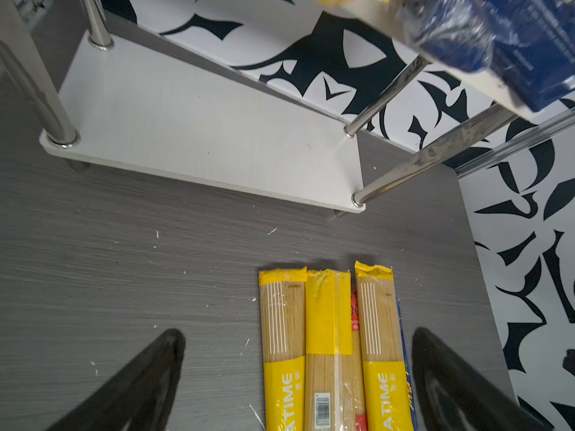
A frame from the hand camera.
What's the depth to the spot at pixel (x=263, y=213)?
454 mm
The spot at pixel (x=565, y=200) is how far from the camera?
621 mm
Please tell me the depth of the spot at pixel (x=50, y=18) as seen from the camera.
392 mm
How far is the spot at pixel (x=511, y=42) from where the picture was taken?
182 mm
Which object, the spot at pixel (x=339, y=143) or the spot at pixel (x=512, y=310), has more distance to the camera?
the spot at pixel (x=512, y=310)
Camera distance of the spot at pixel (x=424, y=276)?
593 mm
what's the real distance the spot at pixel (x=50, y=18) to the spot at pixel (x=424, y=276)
875 mm
